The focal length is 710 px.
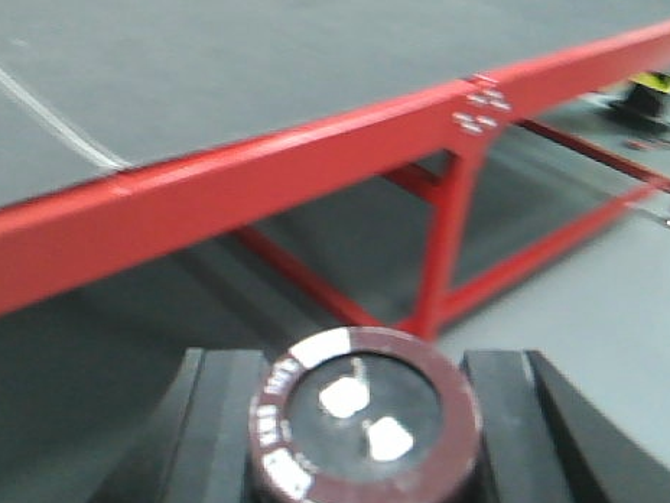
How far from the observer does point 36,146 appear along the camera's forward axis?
760 mm

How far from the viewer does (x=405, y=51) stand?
1.021 metres

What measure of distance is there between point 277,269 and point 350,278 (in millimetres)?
221

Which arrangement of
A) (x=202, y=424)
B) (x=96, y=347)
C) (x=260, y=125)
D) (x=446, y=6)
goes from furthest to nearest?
(x=96, y=347), (x=446, y=6), (x=260, y=125), (x=202, y=424)

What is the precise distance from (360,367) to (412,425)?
0.011 metres

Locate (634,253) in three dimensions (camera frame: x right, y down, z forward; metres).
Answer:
(0.991, 0.007, 2.341)

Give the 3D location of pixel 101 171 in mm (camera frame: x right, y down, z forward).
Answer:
(-232, -81, 721)

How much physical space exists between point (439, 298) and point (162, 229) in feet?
3.216

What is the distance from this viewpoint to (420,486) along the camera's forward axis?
0.293 ft

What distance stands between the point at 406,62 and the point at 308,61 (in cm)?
14.1

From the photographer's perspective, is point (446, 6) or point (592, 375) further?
point (592, 375)

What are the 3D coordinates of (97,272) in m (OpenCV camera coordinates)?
(-0.237, 0.020, 0.730)

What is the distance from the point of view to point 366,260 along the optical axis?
227.3 centimetres

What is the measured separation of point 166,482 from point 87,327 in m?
1.840

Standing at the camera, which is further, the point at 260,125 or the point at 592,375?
the point at 592,375

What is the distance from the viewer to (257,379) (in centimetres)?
10.7

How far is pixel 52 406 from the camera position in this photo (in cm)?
162.1

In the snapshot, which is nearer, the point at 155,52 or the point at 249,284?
the point at 155,52

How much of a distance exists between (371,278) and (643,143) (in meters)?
1.697

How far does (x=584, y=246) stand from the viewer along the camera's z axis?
2379mm

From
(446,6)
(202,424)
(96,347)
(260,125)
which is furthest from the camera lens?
(96,347)

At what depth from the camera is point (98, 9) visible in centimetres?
100.6

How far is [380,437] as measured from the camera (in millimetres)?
95
